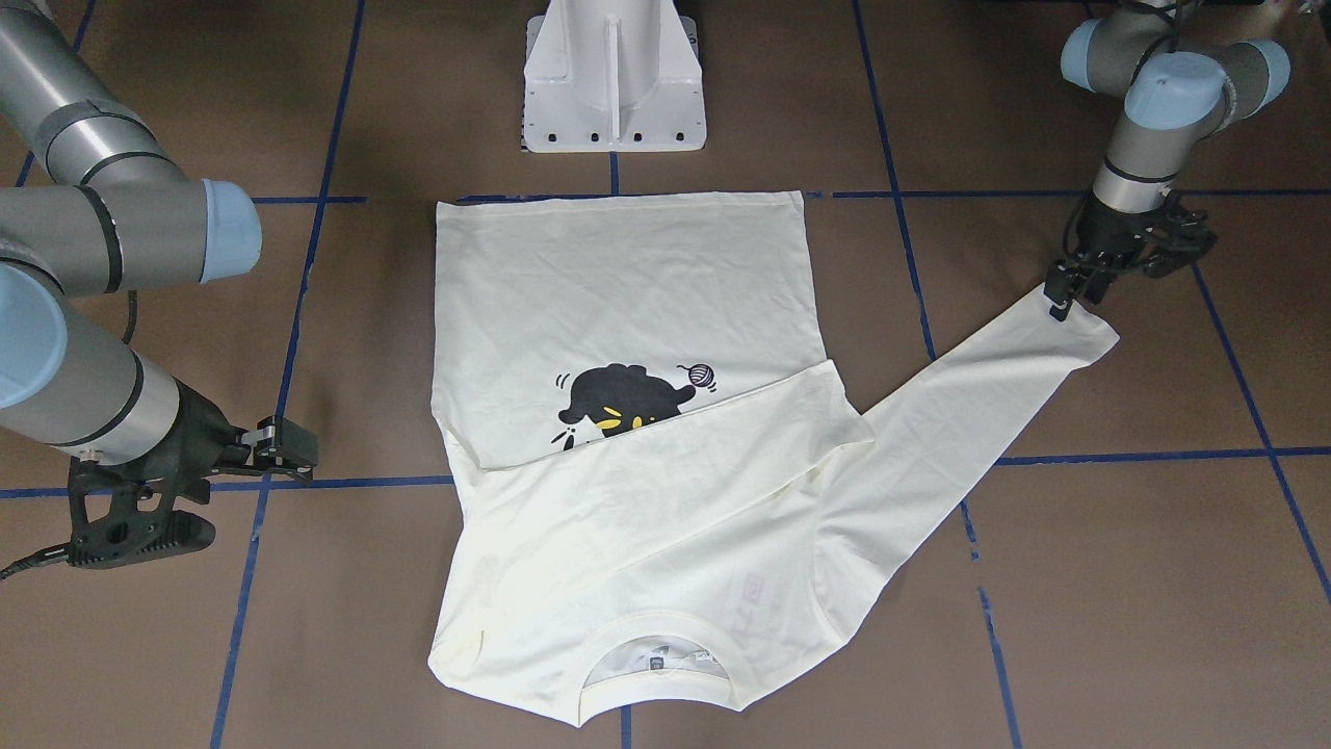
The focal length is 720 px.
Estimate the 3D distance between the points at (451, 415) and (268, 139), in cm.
51.8
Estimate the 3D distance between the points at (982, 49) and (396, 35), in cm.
92.3
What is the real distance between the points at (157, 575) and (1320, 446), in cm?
136.0
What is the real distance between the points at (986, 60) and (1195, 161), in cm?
34.2
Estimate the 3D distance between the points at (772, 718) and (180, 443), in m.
0.58
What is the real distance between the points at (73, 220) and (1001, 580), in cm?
89.3
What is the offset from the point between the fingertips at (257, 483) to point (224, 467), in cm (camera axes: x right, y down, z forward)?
2.3, -2.5, -8.6
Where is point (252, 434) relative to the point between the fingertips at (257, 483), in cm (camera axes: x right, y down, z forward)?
4.5, -5.1, -8.6
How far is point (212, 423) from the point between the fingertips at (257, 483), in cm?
14.2
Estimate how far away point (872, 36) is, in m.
1.16
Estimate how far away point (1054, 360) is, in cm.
91.1
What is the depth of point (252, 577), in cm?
77.0
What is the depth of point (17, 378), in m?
0.38
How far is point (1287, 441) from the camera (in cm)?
88.6
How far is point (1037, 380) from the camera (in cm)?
91.1
